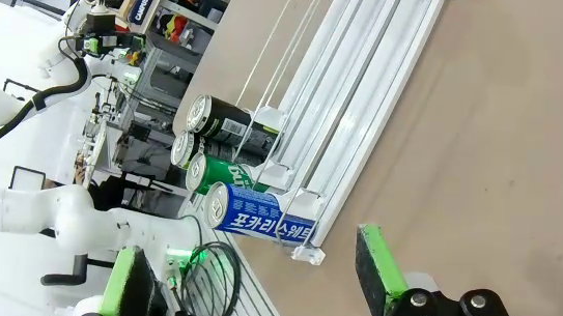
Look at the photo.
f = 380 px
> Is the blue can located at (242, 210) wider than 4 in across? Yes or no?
No
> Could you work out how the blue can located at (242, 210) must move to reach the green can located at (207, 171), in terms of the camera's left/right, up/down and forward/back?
1.9 in to the left, 1.4 in up and 2.5 in forward
